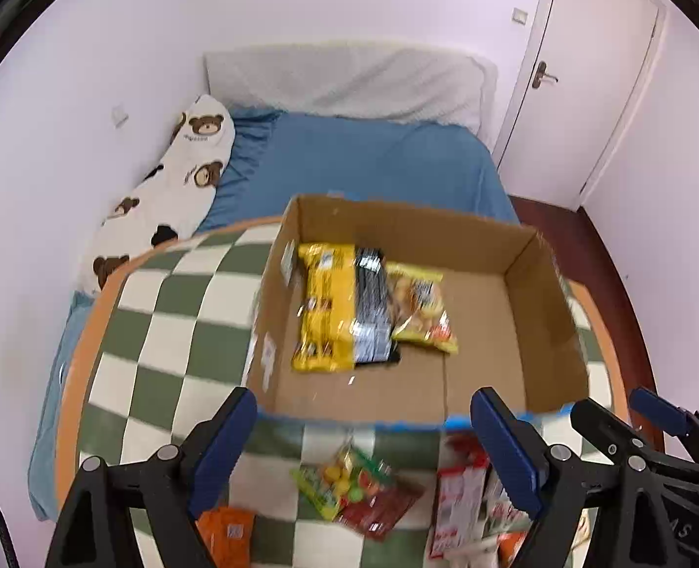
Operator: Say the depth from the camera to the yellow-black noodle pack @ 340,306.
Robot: 313 millimetres.
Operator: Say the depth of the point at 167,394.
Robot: 270 millimetres.
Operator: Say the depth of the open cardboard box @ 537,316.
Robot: 323 millimetres.
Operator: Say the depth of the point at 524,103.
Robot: 1201 millimetres.
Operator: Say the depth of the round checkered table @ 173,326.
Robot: 311 millimetres.
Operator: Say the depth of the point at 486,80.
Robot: 1122 millimetres.
